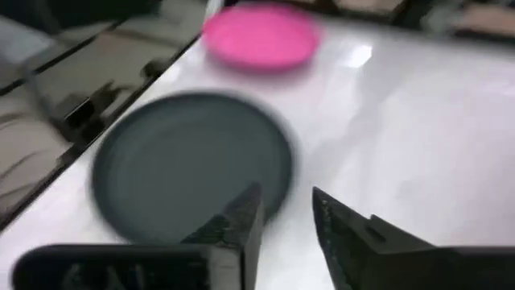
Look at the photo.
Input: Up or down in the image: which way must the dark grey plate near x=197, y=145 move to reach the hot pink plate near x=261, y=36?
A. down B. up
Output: B
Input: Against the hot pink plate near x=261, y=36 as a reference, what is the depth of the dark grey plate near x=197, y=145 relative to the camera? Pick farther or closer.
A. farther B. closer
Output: B
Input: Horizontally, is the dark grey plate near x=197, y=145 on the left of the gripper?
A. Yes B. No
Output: A
